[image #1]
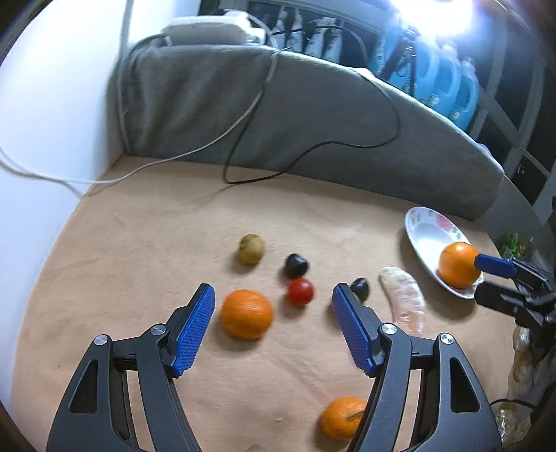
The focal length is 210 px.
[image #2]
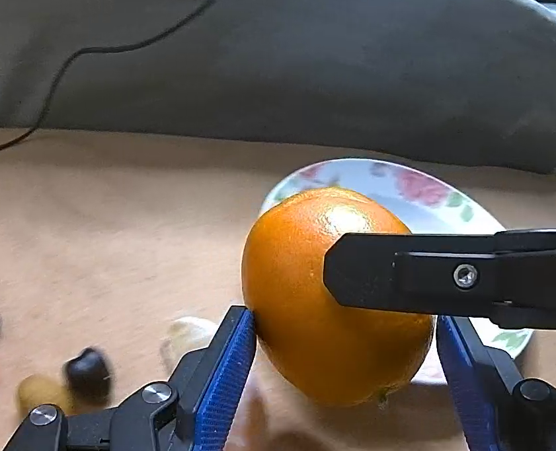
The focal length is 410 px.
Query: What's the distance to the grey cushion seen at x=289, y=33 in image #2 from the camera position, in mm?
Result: In camera coordinates, the grey cushion seen at x=289, y=33 in image #2 has a depth of 276 mm.
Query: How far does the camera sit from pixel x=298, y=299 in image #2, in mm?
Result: The depth at pixel x=298, y=299 in image #2 is 112 mm.
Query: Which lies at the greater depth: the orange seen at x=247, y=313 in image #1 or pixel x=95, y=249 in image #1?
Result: Of the orange seen at x=247, y=313 in image #1 and pixel x=95, y=249 in image #1, the camera is farther from pixel x=95, y=249 in image #1.
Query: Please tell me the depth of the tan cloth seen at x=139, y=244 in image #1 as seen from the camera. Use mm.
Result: The tan cloth seen at x=139, y=244 in image #1 is at a depth of 193 mm.
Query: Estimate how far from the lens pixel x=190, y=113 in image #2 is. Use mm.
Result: The camera is separated from pixel x=190, y=113 in image #2 by 313 mm.
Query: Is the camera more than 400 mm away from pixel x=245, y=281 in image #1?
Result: No.
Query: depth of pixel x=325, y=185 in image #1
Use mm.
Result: The distance between the lens and pixel x=325, y=185 in image #1 is 337 mm.
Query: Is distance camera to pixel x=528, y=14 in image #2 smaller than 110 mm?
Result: No.
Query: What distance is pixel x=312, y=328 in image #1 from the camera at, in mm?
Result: Measured from the camera, pixel x=312, y=328 in image #1 is 172 mm away.
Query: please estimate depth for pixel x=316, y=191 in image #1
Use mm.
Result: Along the camera's viewing axis, pixel x=316, y=191 in image #1 is 321 mm out.
